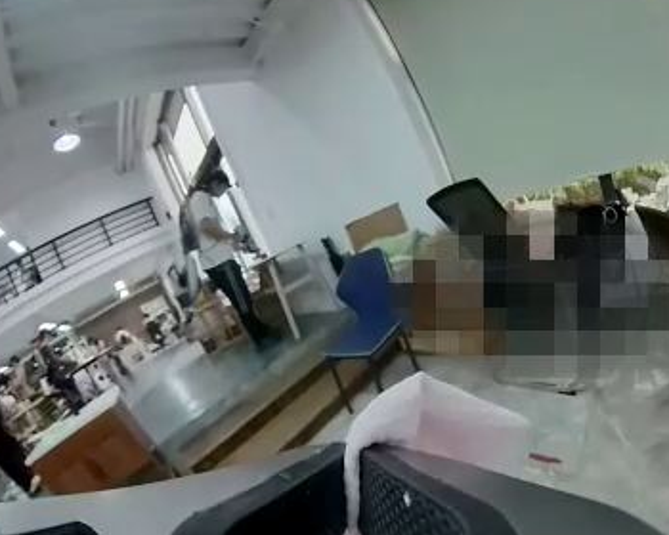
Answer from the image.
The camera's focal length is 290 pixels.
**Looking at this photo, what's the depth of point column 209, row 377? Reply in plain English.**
Around 2.50 m.

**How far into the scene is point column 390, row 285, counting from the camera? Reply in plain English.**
Point column 390, row 285 sits about 1.52 m away.

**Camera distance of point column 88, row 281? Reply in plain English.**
5.36 m or so.

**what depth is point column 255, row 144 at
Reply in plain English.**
Its depth is about 2.93 m.

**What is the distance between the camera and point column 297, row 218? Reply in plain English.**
I'd estimate 2.91 m.

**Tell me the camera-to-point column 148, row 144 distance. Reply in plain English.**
6.01 m.

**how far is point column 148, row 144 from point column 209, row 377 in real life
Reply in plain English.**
approx 6.13 m

